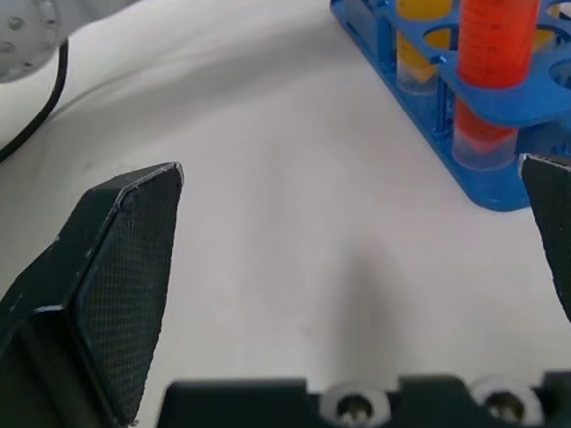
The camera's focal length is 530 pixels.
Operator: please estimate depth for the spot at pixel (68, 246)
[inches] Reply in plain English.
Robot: The spot at pixel (68, 246) lies at roughly 2.7in from the camera.
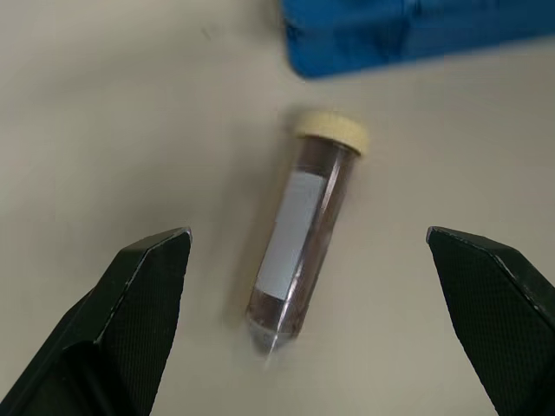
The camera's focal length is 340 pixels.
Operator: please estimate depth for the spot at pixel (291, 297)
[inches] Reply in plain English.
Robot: The spot at pixel (291, 297) lies at roughly 5.9in from the camera.
